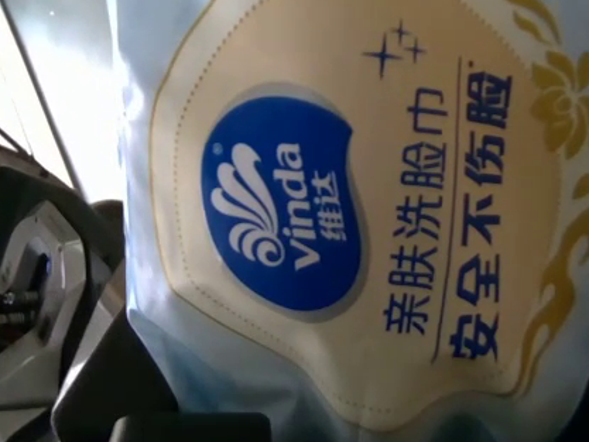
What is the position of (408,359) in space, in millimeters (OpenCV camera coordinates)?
(17, 20, 67)

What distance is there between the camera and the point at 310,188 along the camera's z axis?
6.3 cm

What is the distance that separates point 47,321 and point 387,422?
0.51 metres

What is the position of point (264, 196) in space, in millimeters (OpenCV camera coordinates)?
(-4, -3, 64)

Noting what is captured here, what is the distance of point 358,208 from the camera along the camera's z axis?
6.3 cm

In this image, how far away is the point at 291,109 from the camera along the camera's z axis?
2.39 inches

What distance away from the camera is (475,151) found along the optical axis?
6.0cm

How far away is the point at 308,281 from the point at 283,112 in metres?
0.02

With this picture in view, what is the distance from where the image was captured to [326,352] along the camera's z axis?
0.07 m

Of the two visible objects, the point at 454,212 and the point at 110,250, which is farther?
the point at 110,250

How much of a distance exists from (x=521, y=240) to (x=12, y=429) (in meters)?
0.54

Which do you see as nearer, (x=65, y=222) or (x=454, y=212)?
(x=454, y=212)

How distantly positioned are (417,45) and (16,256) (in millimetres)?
589

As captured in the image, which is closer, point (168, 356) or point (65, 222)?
point (168, 356)

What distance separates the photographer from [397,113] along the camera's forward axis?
6.0cm

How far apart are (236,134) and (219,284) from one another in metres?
0.02

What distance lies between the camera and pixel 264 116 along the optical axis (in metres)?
0.06

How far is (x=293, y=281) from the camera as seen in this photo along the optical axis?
67 millimetres

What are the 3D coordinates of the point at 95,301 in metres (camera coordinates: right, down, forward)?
(-0.199, 0.080, 0.469)

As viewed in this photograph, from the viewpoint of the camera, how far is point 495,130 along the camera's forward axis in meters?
0.06
